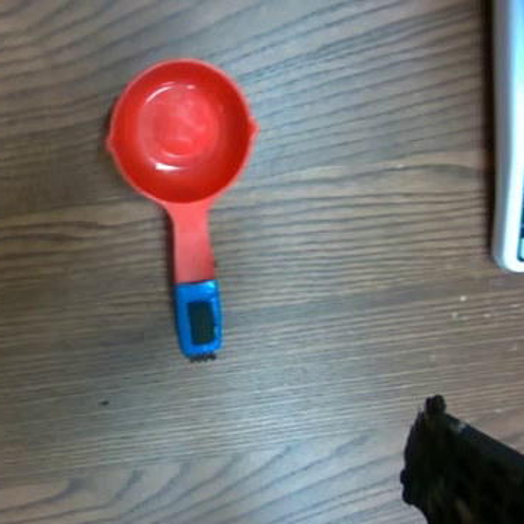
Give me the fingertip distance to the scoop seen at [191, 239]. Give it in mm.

143 mm

